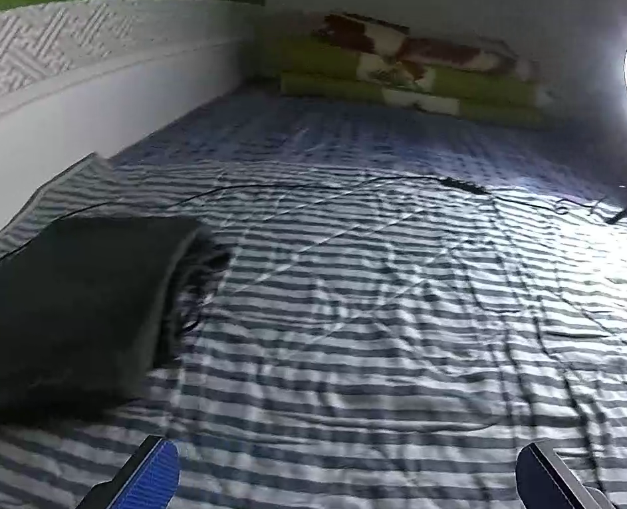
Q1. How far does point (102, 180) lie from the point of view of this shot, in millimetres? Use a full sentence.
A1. Looking through the camera, point (102, 180) is about 650mm away.

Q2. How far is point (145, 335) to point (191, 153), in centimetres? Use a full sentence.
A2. The vector from point (145, 335) to point (191, 153) has a length of 56.4cm.

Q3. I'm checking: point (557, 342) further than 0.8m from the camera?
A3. no

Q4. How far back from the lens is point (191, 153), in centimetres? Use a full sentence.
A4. In this image, the depth of point (191, 153) is roughly 77.8cm.

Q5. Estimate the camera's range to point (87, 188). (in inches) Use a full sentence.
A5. From the viewpoint of this photo, point (87, 188) is 24.5in away.

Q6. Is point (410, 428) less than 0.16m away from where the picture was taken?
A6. no

